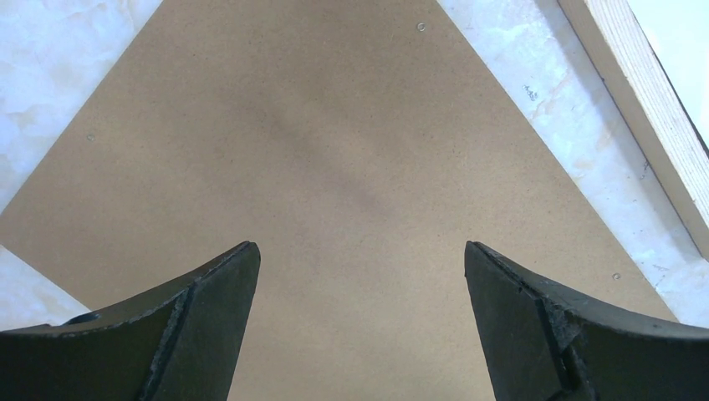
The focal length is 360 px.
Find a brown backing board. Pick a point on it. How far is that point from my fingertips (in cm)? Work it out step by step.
Where the fingertips would meet: at (360, 247), depth ≈ 14.9 cm
Brown backing board: at (311, 129), depth ≈ 20.8 cm
Forward = object depth - fingertip depth = 20.8 - 14.9 = 5.9 cm
Right of the fingertips ≈ -2.8 cm
Down from the fingertips ≈ -6.0 cm
Distance = sqrt(forward^2 + right^2 + down^2) = sqrt(5.9^2 + (-2.8)^2 + (-6.0)^2) = 8.9 cm
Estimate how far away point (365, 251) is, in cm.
23.3
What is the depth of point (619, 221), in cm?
21.8
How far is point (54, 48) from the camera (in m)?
0.201
